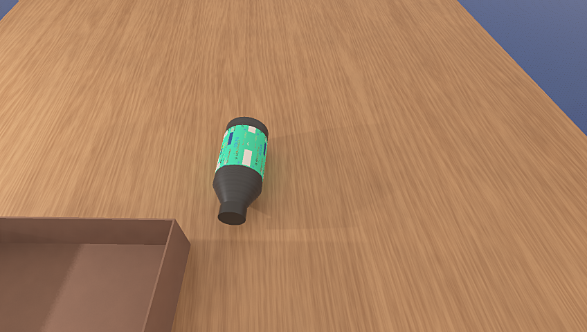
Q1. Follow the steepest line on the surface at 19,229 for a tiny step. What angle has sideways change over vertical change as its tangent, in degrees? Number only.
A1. 0

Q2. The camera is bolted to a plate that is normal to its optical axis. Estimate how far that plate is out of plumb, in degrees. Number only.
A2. 52

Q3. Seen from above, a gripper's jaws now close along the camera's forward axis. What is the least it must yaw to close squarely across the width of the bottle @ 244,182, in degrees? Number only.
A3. 88

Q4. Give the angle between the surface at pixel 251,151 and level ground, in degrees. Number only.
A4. 31

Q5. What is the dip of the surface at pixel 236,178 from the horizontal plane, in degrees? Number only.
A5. 31

